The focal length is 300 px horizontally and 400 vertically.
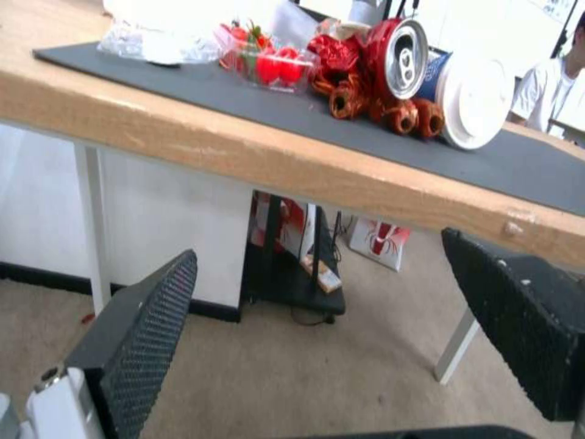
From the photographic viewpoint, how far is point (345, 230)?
1.725 meters

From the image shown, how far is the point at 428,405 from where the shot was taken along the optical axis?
100.0cm

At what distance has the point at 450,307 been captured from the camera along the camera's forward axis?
1449mm

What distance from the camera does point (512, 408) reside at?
108.1 cm

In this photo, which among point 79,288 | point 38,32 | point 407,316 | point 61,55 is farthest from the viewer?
point 407,316

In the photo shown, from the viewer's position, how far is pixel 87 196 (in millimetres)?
741

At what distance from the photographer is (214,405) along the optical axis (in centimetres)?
80.8

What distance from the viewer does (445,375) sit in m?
1.066

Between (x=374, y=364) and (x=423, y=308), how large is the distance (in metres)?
0.456

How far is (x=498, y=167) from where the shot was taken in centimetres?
28.3

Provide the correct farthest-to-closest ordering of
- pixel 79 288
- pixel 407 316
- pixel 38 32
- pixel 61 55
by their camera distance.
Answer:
pixel 407 316 → pixel 79 288 → pixel 38 32 → pixel 61 55

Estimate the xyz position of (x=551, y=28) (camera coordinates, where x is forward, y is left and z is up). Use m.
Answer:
(2.320, -2.039, 1.177)

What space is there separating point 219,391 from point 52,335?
1.634 feet

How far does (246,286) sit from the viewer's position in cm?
107.6

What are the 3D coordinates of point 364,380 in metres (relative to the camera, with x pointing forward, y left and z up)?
(1.000, -0.238, -0.396)

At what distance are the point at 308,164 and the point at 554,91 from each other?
84.64 inches

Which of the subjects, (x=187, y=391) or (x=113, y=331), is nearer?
(x=113, y=331)

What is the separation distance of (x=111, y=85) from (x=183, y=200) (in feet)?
2.331

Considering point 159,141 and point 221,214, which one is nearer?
point 159,141

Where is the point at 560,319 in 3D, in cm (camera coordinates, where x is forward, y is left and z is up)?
(6.5, -5.9, -1.6)

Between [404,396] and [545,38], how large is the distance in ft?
8.642

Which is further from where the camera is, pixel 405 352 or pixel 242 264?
pixel 405 352

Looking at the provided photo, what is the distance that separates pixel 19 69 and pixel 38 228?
36.87 inches
